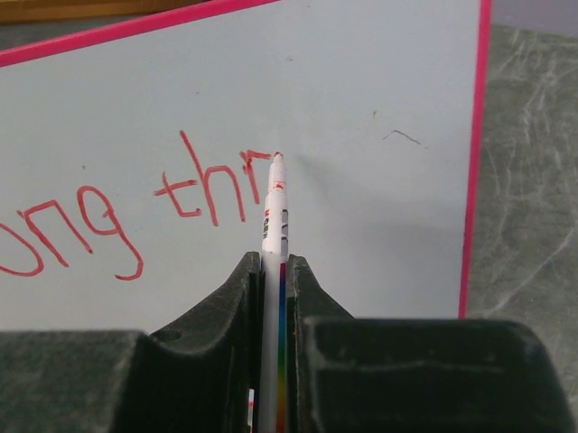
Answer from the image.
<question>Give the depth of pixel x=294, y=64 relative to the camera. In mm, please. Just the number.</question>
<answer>187</answer>
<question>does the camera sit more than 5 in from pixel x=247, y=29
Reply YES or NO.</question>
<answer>YES</answer>
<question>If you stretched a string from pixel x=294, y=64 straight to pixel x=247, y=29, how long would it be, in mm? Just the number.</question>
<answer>27</answer>
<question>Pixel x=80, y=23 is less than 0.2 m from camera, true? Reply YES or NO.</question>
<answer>NO</answer>
